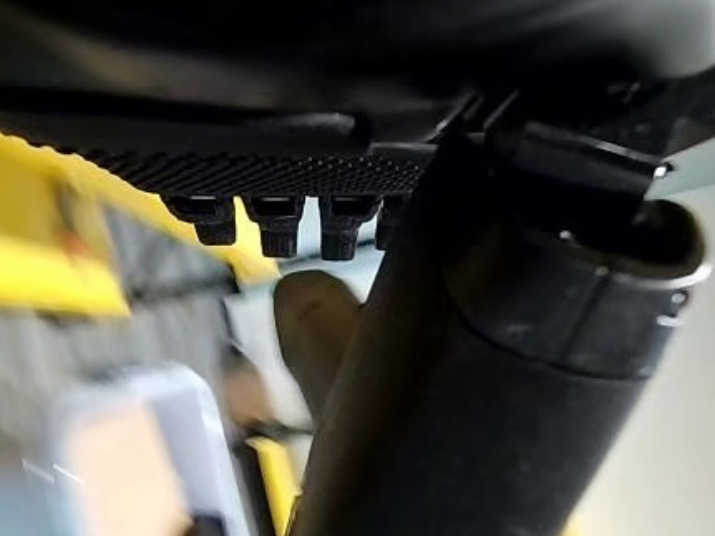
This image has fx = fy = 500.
Query: How long would a straight line from point (47,120) to point (546,233) be?
1. 42 millimeters
2. 69 millimeters
Result: 2
Query: So is point (186,495) further from the camera than 500 millimeters, would you say?
1. No
2. Yes
Result: 2
Query: Distance from point (186,495) to point (223,83)?
1. 187 millimeters
2. 860 millimeters
3. 1843 millimeters
4. 402 millimeters
Result: 2
Query: If I drew a straight line from point (511,357) to point (342,374), how long would it be?
1. 157 millimeters
2. 89 millimeters
3. 50 millimeters
4. 28 millimeters
Result: 4
Query: What's the distance from my viewpoint to point (223,83)?
1. 112 millimeters
2. 64 millimeters
Result: 2
Query: Find the distance between point (511,357) and the camera.
1. 145 millimeters
2. 72 millimeters
Result: 2
Query: Answer this for the image: point (342,374) closer to the camera than point (607,148)?
1. No
2. Yes
Result: 1
